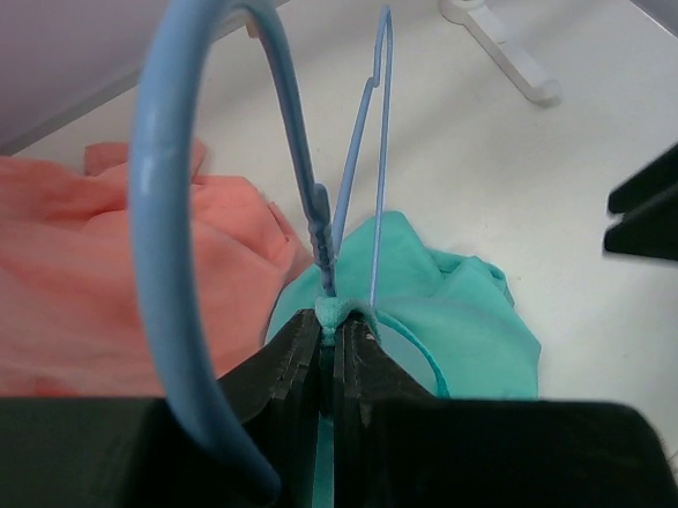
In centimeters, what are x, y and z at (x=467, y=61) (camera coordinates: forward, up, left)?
(58.7, 24.9, -16.6)

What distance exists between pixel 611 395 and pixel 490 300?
0.545 feet

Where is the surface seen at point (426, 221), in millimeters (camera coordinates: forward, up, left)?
(510, 37, -99)

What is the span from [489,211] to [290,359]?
1.506 ft

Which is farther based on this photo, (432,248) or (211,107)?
(211,107)

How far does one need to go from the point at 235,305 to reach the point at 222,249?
2.34 inches

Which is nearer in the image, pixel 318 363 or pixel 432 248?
pixel 318 363

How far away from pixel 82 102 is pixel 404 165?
1.350ft

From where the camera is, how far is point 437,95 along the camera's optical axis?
1.870 feet

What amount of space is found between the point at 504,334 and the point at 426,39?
15.78 inches

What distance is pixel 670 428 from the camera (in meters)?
0.431

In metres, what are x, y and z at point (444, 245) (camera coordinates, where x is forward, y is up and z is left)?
(0.499, 0.009, -0.116)

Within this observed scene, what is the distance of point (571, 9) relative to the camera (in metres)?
0.617

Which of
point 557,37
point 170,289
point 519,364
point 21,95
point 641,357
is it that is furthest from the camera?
point 557,37

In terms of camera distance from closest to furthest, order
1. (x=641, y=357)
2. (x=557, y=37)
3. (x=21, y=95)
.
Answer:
1. (x=641, y=357)
2. (x=21, y=95)
3. (x=557, y=37)

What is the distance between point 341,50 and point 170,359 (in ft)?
2.010

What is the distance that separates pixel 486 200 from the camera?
518mm

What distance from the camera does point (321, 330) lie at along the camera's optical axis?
0.124 metres

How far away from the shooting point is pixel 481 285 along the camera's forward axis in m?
0.422

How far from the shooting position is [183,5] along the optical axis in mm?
52

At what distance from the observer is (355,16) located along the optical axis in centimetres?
61.6

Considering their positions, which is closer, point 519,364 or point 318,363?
point 318,363

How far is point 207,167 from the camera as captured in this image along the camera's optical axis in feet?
1.760
